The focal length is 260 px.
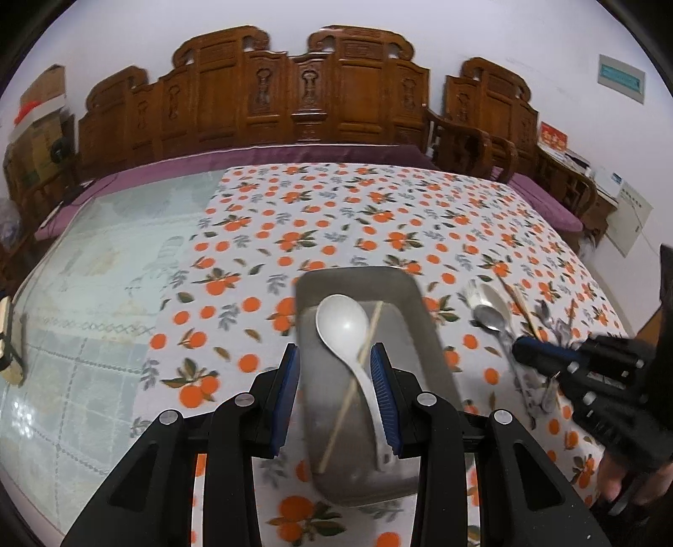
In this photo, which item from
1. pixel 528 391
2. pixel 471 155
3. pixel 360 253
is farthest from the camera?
pixel 471 155

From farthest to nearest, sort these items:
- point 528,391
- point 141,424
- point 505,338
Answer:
point 505,338 > point 528,391 > point 141,424

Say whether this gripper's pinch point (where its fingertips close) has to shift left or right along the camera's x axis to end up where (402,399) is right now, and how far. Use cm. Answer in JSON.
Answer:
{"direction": "right", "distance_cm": 2.3}

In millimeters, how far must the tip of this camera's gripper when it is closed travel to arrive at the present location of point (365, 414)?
113

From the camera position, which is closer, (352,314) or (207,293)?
(352,314)

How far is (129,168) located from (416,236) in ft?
5.122

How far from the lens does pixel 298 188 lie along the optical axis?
491 mm

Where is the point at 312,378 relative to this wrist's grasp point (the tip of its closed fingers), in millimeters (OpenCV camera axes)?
(-22, 51, 99)

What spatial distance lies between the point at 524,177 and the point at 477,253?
130.2cm

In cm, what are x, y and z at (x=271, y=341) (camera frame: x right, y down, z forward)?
(-6.6, 5.6, 25.6)

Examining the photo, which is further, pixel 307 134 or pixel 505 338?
pixel 307 134

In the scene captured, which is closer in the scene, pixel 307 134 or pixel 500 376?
pixel 500 376

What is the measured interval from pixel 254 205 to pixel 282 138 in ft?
2.792

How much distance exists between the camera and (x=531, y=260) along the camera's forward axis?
0.387 metres

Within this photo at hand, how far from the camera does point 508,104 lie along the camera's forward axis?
96.7cm

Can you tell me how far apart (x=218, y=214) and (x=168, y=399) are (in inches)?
12.94

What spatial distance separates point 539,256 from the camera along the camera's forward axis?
1.318 feet

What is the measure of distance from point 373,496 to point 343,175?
576mm

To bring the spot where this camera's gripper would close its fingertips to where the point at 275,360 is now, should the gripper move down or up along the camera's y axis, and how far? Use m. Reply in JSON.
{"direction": "down", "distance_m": 0.038}

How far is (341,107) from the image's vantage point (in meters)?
1.016

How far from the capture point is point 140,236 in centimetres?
38.1

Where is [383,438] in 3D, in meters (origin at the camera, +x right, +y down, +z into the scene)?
(0.041, 0.129, 0.190)

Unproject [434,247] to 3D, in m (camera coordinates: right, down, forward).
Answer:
(0.155, -0.061, 0.383)

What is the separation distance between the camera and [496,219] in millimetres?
478

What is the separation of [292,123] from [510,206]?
3.275 feet

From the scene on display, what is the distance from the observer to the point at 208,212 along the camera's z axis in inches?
16.58

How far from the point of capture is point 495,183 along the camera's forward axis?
653 millimetres
